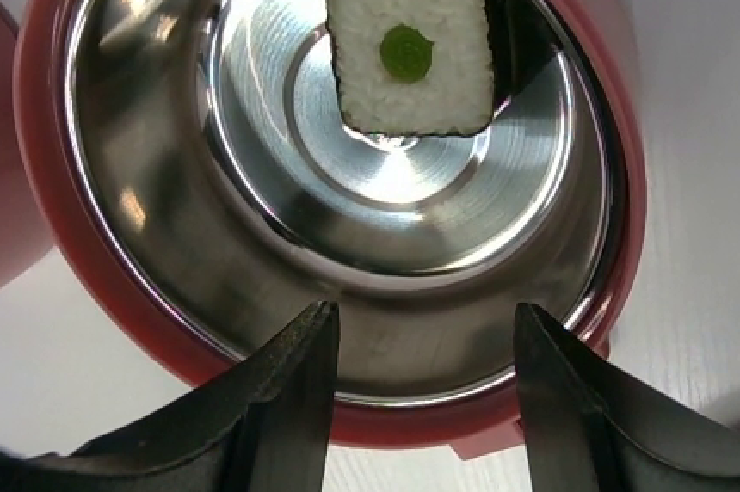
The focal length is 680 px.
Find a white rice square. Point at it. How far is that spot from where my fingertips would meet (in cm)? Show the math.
Where the fingertips would meet: pixel (424, 317), depth ≈ 14.9 cm
White rice square: pixel (437, 2), depth ≈ 15.6 cm
Forward = object depth - fingertip depth = 15.6 - 14.9 = 0.7 cm
Right of the fingertips ≈ 0.3 cm
Down from the fingertips ≈ -7.2 cm
Straight-line distance = √(forward² + right² + down²) = √(0.7² + 0.3² + (-7.2)²) = 7.2 cm
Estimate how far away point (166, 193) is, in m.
0.192
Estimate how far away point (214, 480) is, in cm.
6.7
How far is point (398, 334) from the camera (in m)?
0.205
